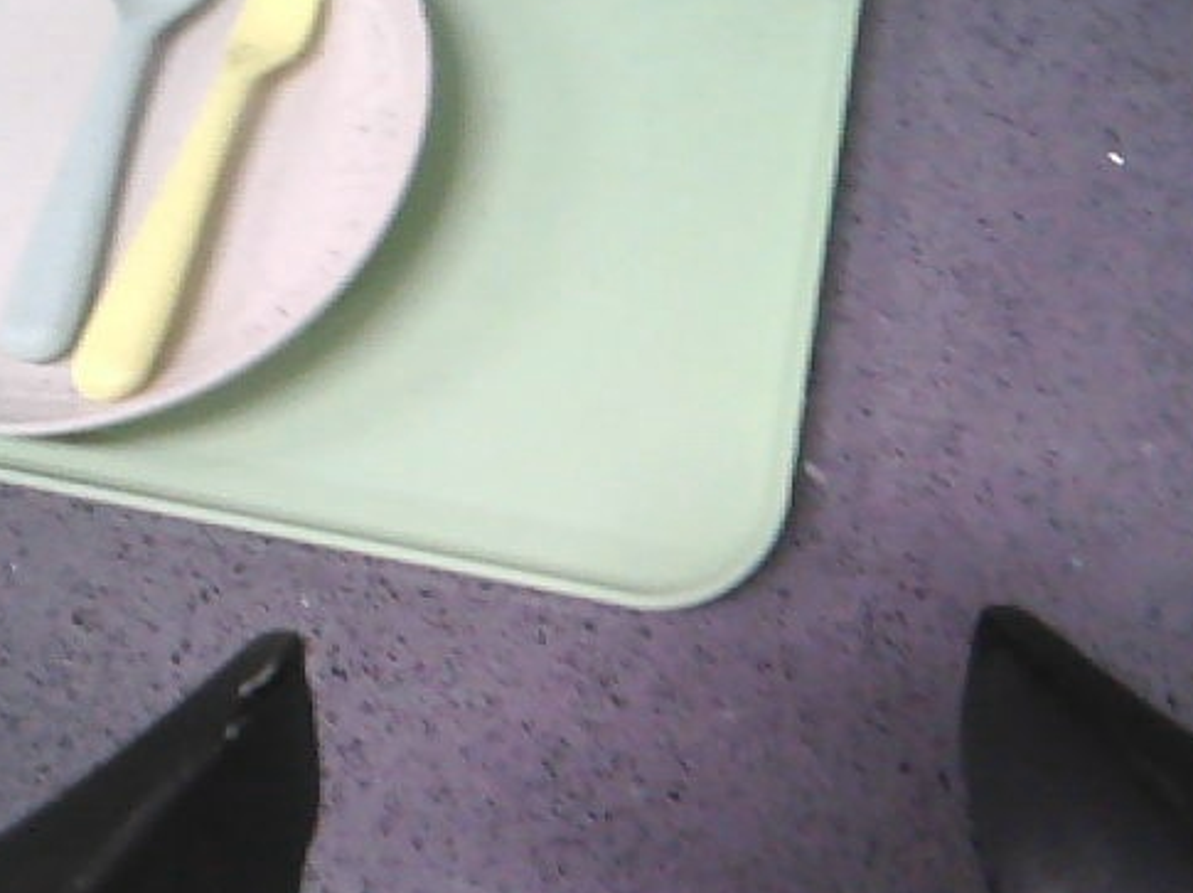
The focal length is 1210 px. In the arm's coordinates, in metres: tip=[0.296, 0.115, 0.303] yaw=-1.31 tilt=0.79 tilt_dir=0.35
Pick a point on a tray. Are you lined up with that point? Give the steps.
Tray: pixel (549, 397)
Going straight down, the gripper lands at: (733, 847)
Gap right in the picture: about -0.044 m
Gap up in the picture: about 0.115 m
Picture right, in the arm's axes = (cos(yaw), sin(yaw)) = (cos(-1.31), sin(-1.31)) = (0.258, -0.966)
Picture up, in the arm's axes = (-sin(yaw), cos(yaw)) = (0.966, 0.258)
Move = gap right * picture right + gap up * picture up = -0.044 * (0.258, -0.966) + 0.115 * (0.966, 0.258) = (0.100, 0.072) m
New position = tip + move = (0.296, 0.115) + (0.100, 0.072) = (0.396, 0.187) m
Distance to move = sqrt(0.100^2 + 0.072^2) = 0.123 m
Lined up (within 0.02 m)? 0.123 >= 0.02, so no
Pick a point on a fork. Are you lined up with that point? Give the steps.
Fork: pixel (124, 340)
Going straight down, the gripper lands at: (733, 847)
Gap right in the picture: about -0.155 m
Gap up in the picture: about 0.127 m
Picture right, in the arm's axes = (cos(yaw), sin(yaw)) = (cos(-1.31), sin(-1.31)) = (0.258, -0.966)
Picture up, in the arm's axes = (-sin(yaw), cos(yaw)) = (0.966, 0.258)
Move = gap right * picture right + gap up * picture up = -0.155 * (0.258, -0.966) + 0.127 * (0.966, 0.258) = (0.083, 0.182) m
New position = tip + move = (0.296, 0.115) + (0.083, 0.182) = (0.379, 0.297) m
Distance to move = sqrt(0.083^2 + 0.182^2) = 0.200 m
Lined up (within 0.02 m)? 0.200 >= 0.02, so no
